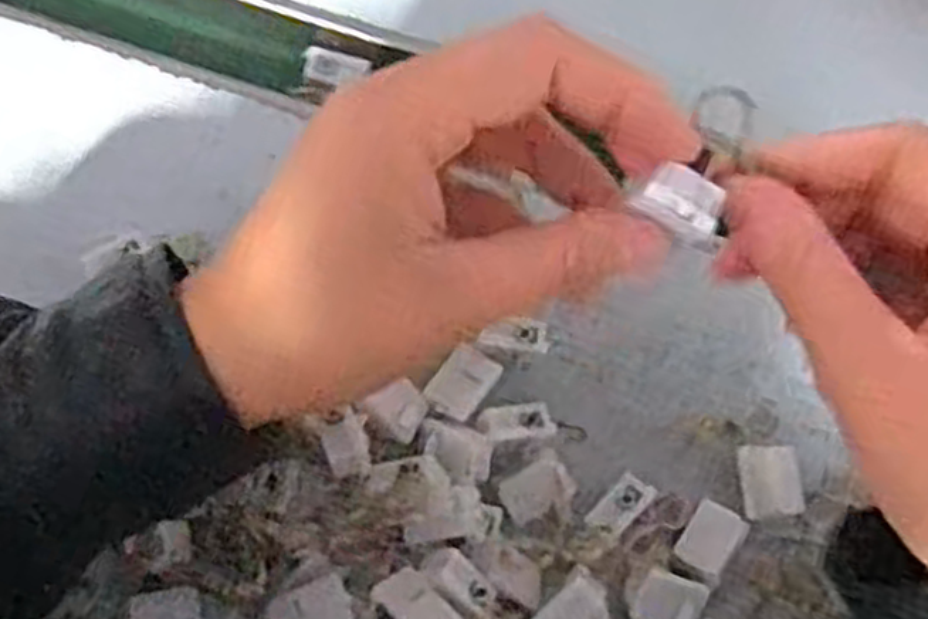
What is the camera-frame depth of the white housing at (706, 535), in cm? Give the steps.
Edges: (730, 509), (690, 570)
Physical span parallel to the image plane ≈ 2.7 cm
Span in the image = √((730 - 690)² + (570 - 509)²) = 73 px
Focal length ≈ 1070 px
Distance = focal length × physical span / span in the image = 1070 × 2.7 / 73 = 39.6 cm
